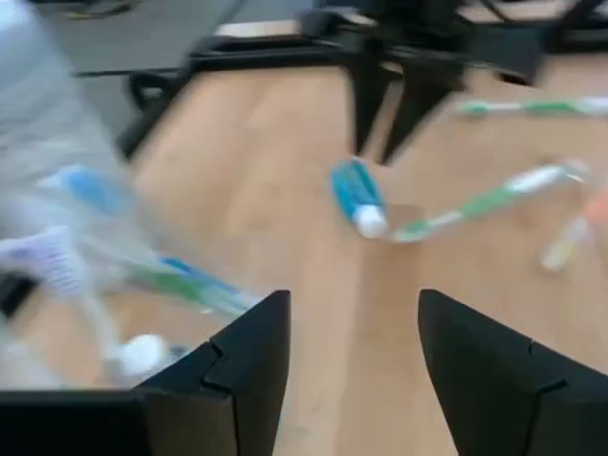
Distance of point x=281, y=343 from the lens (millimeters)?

Estimated at 88 millimeters.

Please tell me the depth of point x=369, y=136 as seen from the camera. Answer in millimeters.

About 318 millimeters from the camera.

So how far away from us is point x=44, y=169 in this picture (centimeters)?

I'd estimate 27.8 centimeters.

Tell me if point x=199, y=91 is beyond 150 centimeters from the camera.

No

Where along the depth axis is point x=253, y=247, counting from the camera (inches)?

Somewhere near 14.8 inches.

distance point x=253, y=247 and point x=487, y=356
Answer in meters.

About 0.316 meters, straight-line.

